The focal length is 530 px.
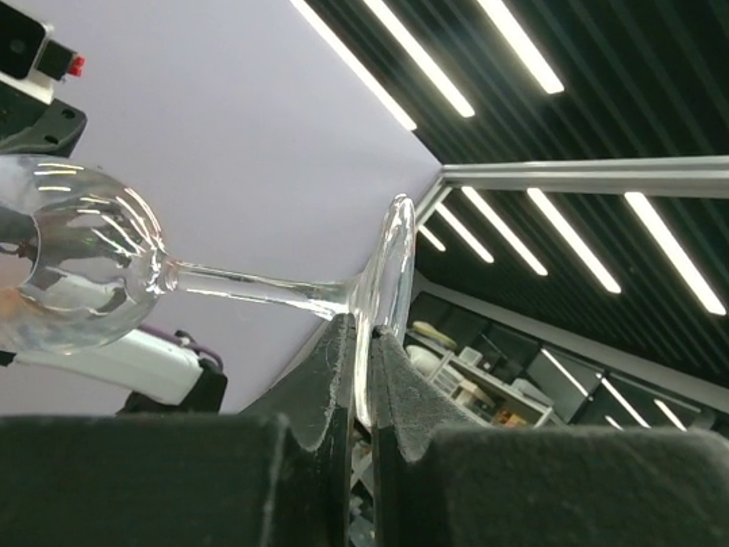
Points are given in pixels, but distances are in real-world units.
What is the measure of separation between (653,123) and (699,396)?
271.7 cm

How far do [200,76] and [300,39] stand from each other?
0.173 m

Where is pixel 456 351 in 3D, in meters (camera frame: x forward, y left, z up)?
(5.951, -1.030, -0.870)

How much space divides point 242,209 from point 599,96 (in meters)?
2.008

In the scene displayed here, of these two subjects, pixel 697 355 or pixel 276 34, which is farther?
pixel 697 355

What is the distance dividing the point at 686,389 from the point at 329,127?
4.272m

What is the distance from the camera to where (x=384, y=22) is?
115.99 inches

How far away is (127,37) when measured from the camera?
0.748m

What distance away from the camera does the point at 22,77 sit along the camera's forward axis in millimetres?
338

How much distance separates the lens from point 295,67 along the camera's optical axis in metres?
0.848

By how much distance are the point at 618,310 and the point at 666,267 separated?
1072mm

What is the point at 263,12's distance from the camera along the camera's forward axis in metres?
0.814

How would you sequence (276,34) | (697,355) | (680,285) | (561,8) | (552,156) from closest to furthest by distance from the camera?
(276,34), (561,8), (552,156), (680,285), (697,355)

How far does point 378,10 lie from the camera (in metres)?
2.905

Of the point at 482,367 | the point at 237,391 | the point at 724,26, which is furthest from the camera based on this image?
the point at 482,367

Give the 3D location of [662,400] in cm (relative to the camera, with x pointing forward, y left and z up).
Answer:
(427.2, -241.8, -102.8)

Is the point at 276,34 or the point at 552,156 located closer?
the point at 276,34

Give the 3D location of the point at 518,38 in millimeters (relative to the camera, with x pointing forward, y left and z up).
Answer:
(2303, -682, 1038)

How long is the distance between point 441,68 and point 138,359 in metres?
2.865

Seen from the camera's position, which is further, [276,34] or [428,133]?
[428,133]

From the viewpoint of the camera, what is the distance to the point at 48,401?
79.4 cm

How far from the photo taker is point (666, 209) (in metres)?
2.694

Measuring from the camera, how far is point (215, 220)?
83.9 centimetres
